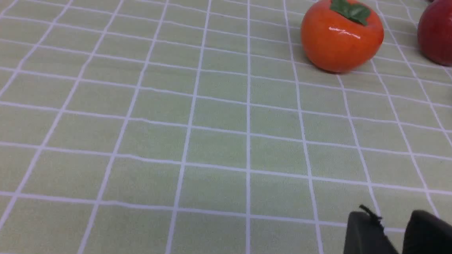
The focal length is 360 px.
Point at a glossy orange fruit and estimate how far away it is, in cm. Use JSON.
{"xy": [341, 29], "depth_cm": 33.0}
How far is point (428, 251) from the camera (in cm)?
9.9
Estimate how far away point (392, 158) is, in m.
0.296
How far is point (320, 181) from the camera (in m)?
0.263
